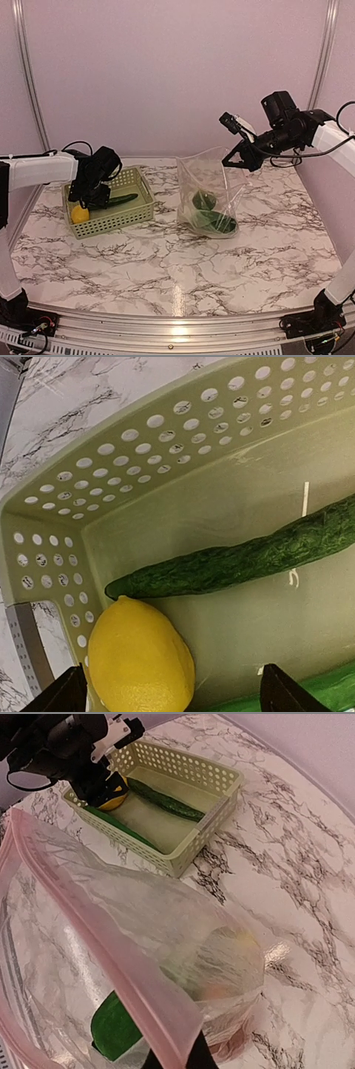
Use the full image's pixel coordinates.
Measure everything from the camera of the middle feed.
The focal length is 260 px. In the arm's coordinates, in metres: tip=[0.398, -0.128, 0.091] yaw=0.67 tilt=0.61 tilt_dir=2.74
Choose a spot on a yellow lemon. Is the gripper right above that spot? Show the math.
Yellow lemon: pixel (141, 662)
Going straight down, the gripper lands at: (209, 634)
Gap right in the image ≈ -0.029 m
Gap up in the image ≈ -0.008 m
Image right, in the arm's axes = (cos(yaw), sin(yaw)) = (cos(0.67), sin(0.67)) = (0.784, 0.621)
Image up, in the arm's axes = (-sin(yaw), cos(yaw)) = (-0.621, 0.784)
Move = gap right × image right + gap up × image up = -0.029 × (0.784, 0.621) + (-0.008) × (-0.621, 0.784) = (-0.018, -0.024) m
New position = tip + move = (0.398, -0.128) + (-0.018, -0.024) = (0.380, -0.152) m
Length of the move = √((-0.018)² + (-0.024)²) = 0.030 m
Lined up (within 0.02 m)? 0.030 ≥ 0.02, so no
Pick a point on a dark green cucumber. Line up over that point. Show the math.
Dark green cucumber: pixel (265, 553)
Going straight down, the gripper lands at: (209, 634)
Gap right in the image ≈ 0.037 m
Gap up in the image ≈ 0.051 m
Image right, in the arm's axes = (cos(yaw), sin(yaw)) = (cos(0.67), sin(0.67)) = (0.784, 0.621)
Image up, in the arm's axes = (-sin(yaw), cos(yaw)) = (-0.621, 0.784)
Move = gap right × image right + gap up × image up = 0.037 × (0.784, 0.621) + 0.051 × (-0.621, 0.784) = (-0.003, 0.063) m
New position = tip + move = (0.398, -0.128) + (-0.003, 0.063) = (0.395, -0.065) m
Length of the move = √((-0.003)² + 0.063²) = 0.063 m
Lined up before moving (within 0.02 m)? 0.063 ≥ 0.02, so no
